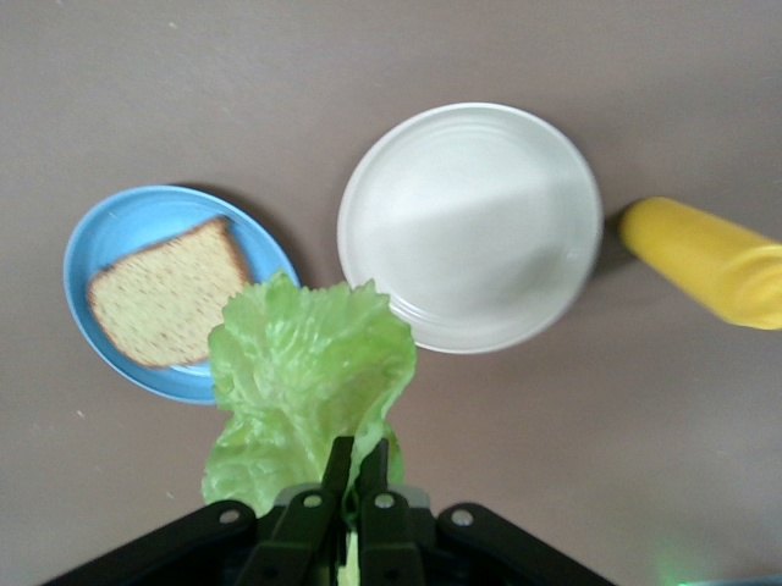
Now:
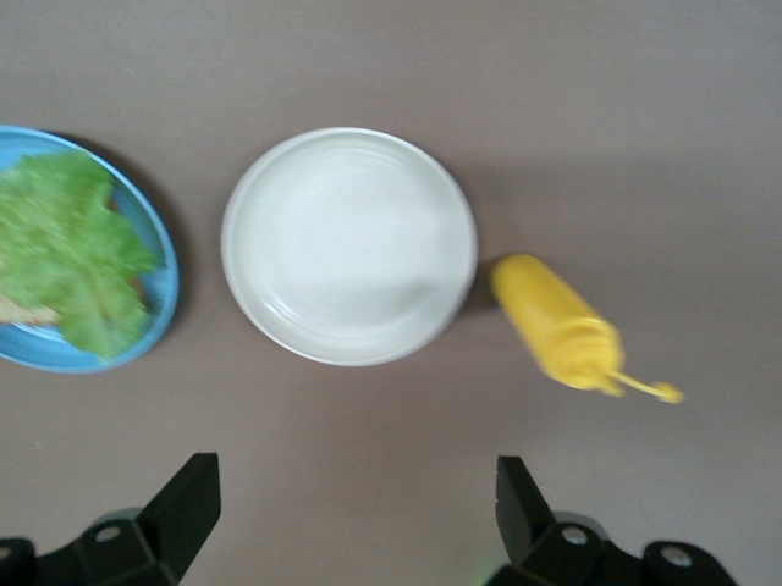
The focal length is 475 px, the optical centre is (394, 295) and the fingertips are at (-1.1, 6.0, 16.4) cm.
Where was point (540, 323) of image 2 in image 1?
[702, 265]
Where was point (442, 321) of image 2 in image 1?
[577, 287]
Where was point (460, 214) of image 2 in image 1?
[576, 169]
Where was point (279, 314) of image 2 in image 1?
[404, 313]
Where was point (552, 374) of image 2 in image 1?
[728, 318]
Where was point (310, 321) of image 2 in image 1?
[436, 314]
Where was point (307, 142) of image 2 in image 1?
[402, 133]
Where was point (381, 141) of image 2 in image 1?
[476, 112]
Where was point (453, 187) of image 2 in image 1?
[564, 142]
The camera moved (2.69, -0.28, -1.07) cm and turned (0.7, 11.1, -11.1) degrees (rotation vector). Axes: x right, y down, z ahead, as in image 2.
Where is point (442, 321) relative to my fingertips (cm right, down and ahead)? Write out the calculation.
Same point in image 1: (577, 287)
Lens distortion: small
With the camera's turn undone = (577, 287) rotated by (-0.7, -11.1, 11.1) degrees = (476, 318)
Disparity in x = 476 - 442 = 34 px
Pixels from centre = 476 - 394 = 82 px
Depth = (focal length * move right - pixels from centre * move ahead) / disparity = (475 * 2.69 - 82 * (-1.07)) / 34 = (1277.75 - (-87.74)) / 34 = 1365.49 / 34 = 40.2 cm
Right of the camera = (x - centre x) * depth / focal length = (442 - 394) * 40.2 / 475 = 4.1 cm
Down from the camera = (y - centre y) * depth / focal length = (321 - 295) * 40.2 / 475 = 2.2 cm
Offset = (right, down, depth) - fingertips = (4.1, 2.2, 40.2) - (-1.1, 6.0, 16.4) = (5.2, -3.8, 23.8) cm
Would the fingertips close on that exact spot? no
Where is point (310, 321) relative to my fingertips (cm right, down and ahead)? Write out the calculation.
Same point in image 1: (436, 314)
Lens distortion: small
With the camera's turn undone = (436, 314) rotated by (-0.7, -11.1, 11.1) degrees = (339, 319)
Disparity in x = 339 - 310 = 29 px
Pixels from centre = 339 - 394 = -55 px
Depth = (focal length * move right - pixels from centre * move ahead) / disparity = (475 * 2.69 - (-55) * (-1.07)) / 29 = (1277.75 - 58.85) / 29 = 1218.9 / 29 = 42.0 cm
Right of the camera = (x - centre x) * depth / focal length = (310 - 394) * 42.0 / 475 = -7.4 cm
Down from the camera = (y - centre y) * depth / focal length = (321 - 295) * 42.0 / 475 = 2.3 cm
Offset = (right, down, depth) - fingertips = (-7.4, 2.3, 42.0) - (-1.1, 6.0, 16.4) = (-6.3, -3.7, 25.6) cm
Would the fingertips close on that exact spot? no
